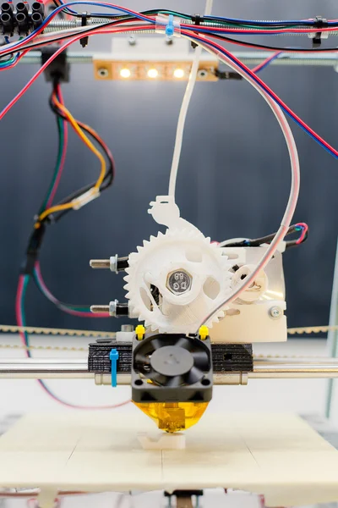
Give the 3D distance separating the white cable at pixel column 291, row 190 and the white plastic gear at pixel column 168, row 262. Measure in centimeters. 7.1 cm
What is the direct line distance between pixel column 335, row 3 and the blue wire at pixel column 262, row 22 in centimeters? 18.9 cm
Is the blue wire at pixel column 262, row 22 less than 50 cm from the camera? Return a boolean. True
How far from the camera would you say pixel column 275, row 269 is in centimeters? 36.1 cm
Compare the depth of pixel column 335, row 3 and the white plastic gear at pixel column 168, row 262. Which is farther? Pixel column 335, row 3
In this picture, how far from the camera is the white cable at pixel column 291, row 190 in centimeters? 30.8 cm
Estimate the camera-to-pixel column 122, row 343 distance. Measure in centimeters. 32.9 cm
